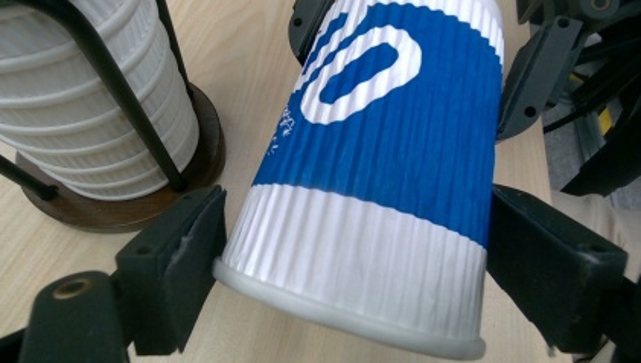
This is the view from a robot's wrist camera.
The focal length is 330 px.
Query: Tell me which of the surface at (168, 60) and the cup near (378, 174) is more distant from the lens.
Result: The surface at (168, 60)
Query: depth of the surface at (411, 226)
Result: 7.1cm
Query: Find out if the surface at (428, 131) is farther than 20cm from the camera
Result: No
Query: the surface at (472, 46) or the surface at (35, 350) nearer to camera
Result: The surface at (35, 350)
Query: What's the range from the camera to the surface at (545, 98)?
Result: 9.5cm
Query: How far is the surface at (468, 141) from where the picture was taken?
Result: 8.3cm
